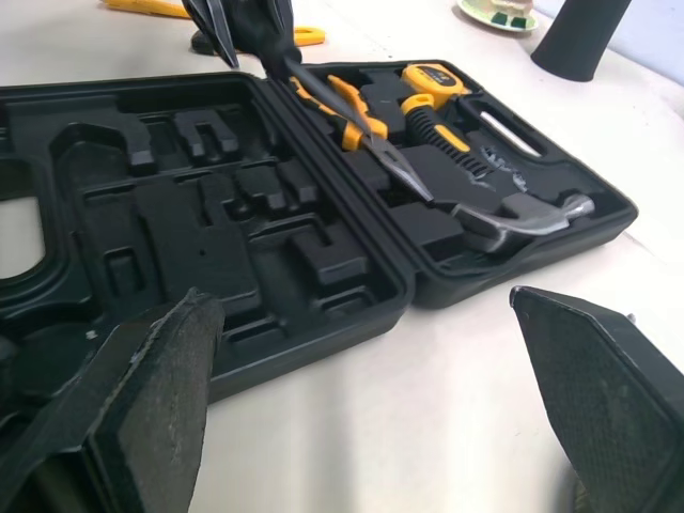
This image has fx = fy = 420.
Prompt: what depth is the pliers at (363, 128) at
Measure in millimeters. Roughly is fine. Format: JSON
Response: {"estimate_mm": 276}

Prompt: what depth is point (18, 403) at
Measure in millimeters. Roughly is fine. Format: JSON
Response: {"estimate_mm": 140}

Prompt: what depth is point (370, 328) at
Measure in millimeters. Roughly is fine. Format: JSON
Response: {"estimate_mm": 178}

